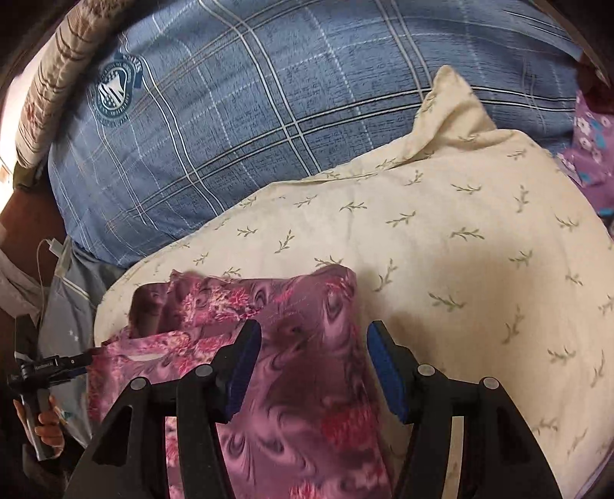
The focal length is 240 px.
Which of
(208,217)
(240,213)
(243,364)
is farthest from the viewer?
(208,217)

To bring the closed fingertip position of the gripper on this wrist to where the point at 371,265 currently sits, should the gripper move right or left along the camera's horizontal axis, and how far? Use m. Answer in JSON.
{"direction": "right", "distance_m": 0.045}

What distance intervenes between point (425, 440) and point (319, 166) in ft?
0.907

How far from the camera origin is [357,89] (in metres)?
0.194

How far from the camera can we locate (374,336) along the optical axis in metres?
0.105

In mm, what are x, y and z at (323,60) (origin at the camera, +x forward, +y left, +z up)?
(181, -13, 215)

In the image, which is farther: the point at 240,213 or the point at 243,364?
the point at 240,213

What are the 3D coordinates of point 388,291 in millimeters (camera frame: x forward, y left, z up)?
(160, -55, -20)

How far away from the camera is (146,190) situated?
316mm

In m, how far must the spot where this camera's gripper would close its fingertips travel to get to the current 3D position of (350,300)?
0.026

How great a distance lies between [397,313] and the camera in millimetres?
150

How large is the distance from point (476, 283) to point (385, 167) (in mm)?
150

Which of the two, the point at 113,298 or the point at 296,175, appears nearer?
the point at 296,175

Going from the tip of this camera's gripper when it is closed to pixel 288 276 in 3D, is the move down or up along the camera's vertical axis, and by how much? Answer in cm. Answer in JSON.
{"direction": "up", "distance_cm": 2.5}

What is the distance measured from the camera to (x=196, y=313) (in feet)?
0.676

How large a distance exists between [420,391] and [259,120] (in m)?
0.289

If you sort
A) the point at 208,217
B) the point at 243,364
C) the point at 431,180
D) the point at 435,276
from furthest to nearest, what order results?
1. the point at 208,217
2. the point at 431,180
3. the point at 435,276
4. the point at 243,364

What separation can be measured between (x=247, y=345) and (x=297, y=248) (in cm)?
13.0

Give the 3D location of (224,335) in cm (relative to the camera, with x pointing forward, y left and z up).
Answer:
(15.7, 6.2, -5.2)

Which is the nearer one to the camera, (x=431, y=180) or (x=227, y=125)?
(x=431, y=180)

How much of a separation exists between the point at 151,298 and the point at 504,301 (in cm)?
37.2

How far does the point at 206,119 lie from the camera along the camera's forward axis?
9.53 inches

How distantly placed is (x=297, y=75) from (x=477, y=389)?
296 millimetres

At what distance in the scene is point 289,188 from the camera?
0.897 feet

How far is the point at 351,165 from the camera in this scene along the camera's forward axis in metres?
0.250

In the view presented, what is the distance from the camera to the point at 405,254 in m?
0.167

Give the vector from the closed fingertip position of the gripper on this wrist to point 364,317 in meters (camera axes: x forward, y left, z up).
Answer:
(0.029, -0.036, -0.001)
